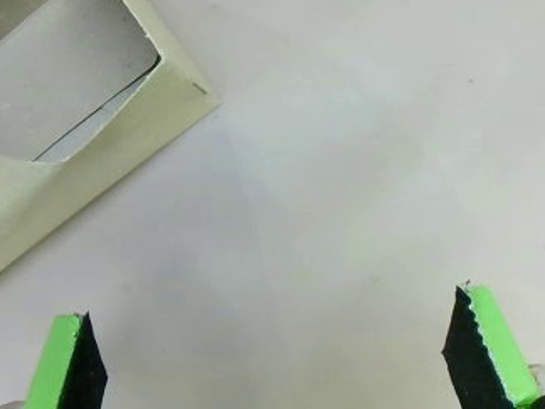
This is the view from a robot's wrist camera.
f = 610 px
From the camera, how far is the surface at 229,147 in millimetres? No need to be exact. Digits only. Answer: 243
Give the 3D distance separating the surface at 229,147 and the surface at 455,61. In millimetres, please. No need to be exact. Digits only. Answer: 98
Estimate depth: the surface at 492,381. In millimetres, please. No need to be exact. Digits only. Answer: 112
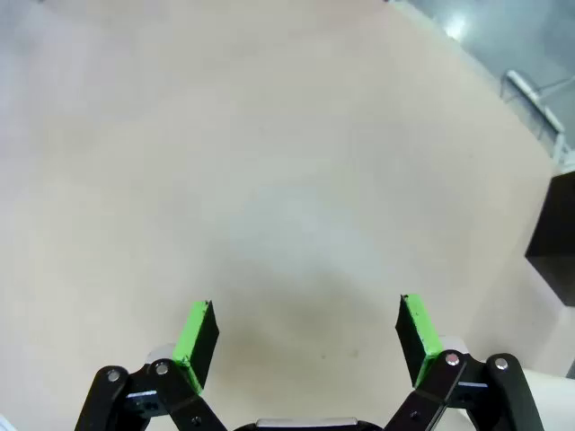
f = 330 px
From the camera, how far is the surface at 358,180 in millimetres? No need to be exact. Digits only. Answer: 261
Give the 3D distance separating the surface at 270,356 and the surface at 379,118. In millimetres, please. No need to be exact. Digits only. Answer: 219
Estimate depth: the surface at 110,374. In millimetres, please. No need to be exact. Digits only. Answer: 86
